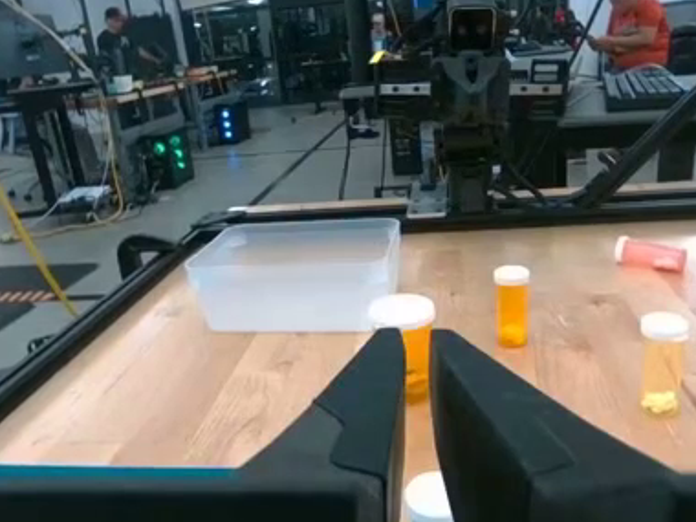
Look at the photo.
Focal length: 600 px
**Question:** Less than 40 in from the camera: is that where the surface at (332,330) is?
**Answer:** yes

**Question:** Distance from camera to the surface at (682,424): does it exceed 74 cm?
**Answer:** no

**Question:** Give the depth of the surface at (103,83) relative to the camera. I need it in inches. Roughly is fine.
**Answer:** Roughly 175 in.

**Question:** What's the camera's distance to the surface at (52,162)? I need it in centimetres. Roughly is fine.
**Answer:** It's 443 cm away.

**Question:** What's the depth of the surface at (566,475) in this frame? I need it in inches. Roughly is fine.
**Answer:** I'd estimate 2 in.

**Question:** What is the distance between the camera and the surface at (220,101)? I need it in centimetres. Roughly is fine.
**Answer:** It's roughly 505 cm from the lens.

